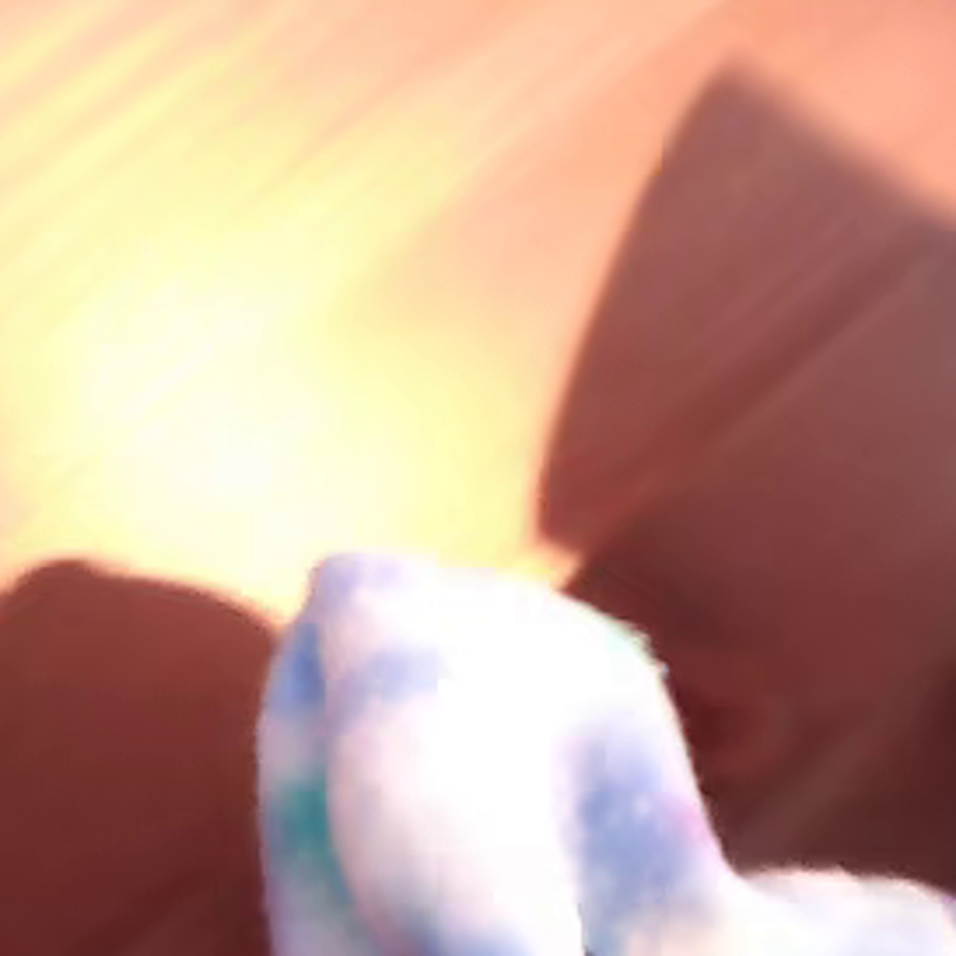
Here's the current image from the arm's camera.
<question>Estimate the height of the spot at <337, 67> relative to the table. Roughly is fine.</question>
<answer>0 cm</answer>
